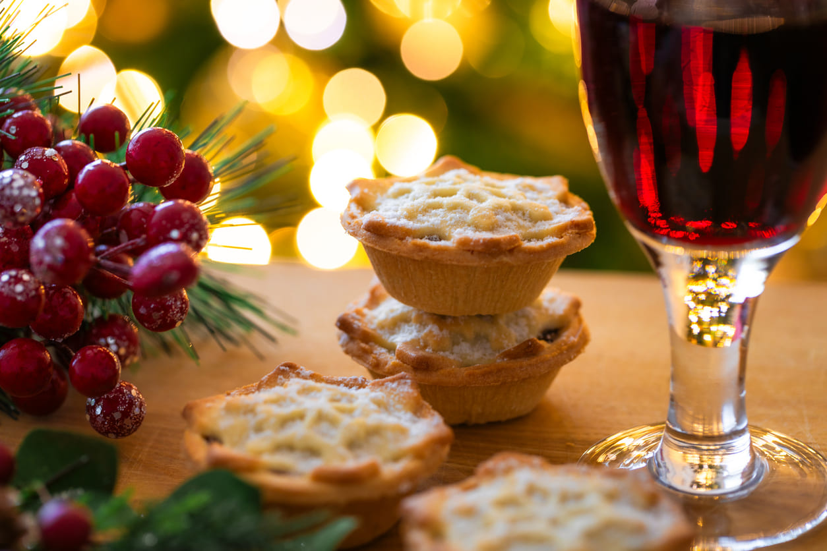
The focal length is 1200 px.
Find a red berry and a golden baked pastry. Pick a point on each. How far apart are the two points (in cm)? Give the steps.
Red berry: at (61, 253), depth ≈ 26.8 cm
Golden baked pastry: at (465, 235), depth ≈ 32.0 cm
Difference in the image plane ≈ 9.3 cm
Depth difference = 32.0 - 26.8 = 5.2 cm
Total distance = sqrt(difference in the image plane^2 + depth difference^2) = sqrt(9.3^2 + 5.2^2) = 10.7 cm
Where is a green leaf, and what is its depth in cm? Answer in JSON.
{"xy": [65, 463], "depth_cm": 27.8}
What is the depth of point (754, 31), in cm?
26.8
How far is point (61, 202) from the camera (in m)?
0.310
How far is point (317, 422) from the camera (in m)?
0.288
